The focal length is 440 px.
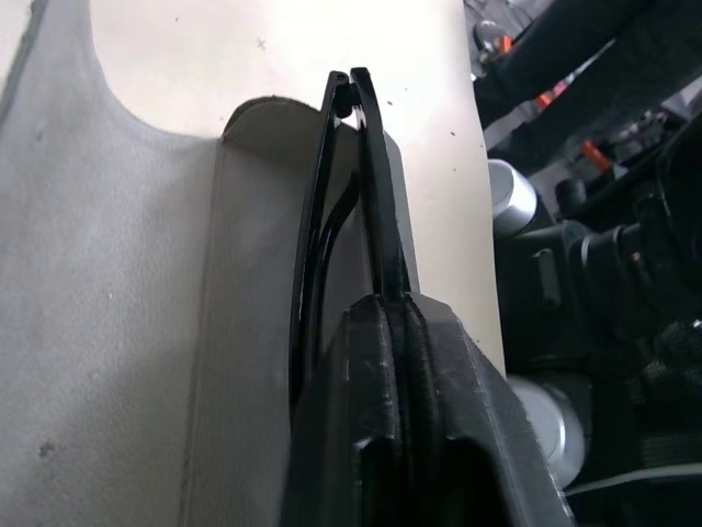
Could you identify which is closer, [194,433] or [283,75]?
[194,433]

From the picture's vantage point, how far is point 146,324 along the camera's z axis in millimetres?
100

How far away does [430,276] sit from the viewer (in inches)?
6.31

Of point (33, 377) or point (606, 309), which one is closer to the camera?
point (33, 377)

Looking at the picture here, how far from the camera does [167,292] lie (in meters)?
0.10

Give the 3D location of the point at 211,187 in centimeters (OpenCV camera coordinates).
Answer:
(-4.0, -2.3, 12.3)

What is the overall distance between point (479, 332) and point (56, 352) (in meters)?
0.13

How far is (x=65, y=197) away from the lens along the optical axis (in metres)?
0.10

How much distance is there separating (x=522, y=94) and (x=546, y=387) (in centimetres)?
79.7

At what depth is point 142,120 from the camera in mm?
121

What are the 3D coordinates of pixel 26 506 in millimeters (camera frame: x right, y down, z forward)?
(-59, 43, 77)

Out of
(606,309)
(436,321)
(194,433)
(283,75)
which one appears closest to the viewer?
(436,321)

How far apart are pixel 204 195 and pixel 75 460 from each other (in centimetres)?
7.0

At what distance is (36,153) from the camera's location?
0.10 m

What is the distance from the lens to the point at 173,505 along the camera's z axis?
0.09 m

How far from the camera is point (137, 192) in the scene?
4.38 inches

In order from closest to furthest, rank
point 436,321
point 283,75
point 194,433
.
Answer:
point 436,321
point 194,433
point 283,75

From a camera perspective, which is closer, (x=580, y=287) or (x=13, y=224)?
(x=13, y=224)

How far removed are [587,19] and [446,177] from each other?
0.85 metres

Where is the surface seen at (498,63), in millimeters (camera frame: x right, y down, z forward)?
(318, -446, 937)

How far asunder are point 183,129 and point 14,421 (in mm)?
85

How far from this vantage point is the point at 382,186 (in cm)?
10.3

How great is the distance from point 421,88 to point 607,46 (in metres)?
0.86
